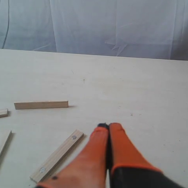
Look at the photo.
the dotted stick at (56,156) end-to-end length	11.0 centimeters
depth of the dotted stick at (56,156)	31.7 centimeters
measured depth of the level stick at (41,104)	41.9 centimeters
